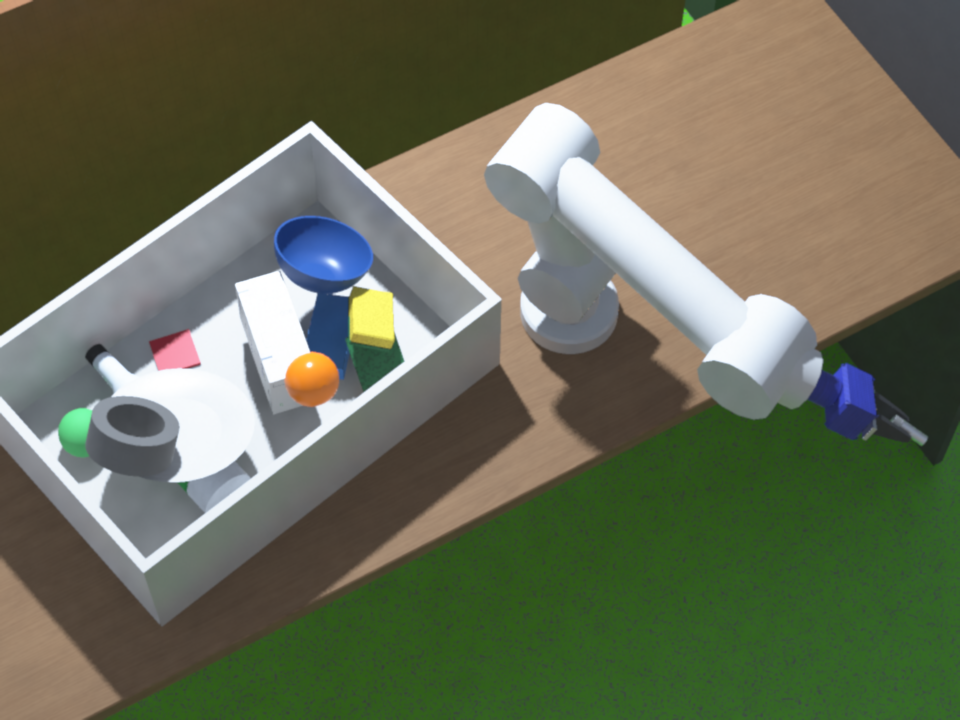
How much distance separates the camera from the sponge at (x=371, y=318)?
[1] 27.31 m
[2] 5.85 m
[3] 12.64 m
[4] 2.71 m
[4]
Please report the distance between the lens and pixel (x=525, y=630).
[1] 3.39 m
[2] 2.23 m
[1]
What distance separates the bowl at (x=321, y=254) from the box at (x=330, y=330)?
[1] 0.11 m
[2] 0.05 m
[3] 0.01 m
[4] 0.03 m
[1]
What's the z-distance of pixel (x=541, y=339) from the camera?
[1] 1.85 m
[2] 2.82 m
[2]
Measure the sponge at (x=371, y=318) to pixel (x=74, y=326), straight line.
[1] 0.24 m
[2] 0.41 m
[2]
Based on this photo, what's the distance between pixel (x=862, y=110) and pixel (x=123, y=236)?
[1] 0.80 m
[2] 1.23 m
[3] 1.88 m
[2]
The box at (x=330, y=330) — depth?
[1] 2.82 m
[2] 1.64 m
[1]
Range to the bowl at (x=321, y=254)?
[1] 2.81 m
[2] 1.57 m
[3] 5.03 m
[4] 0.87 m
[1]
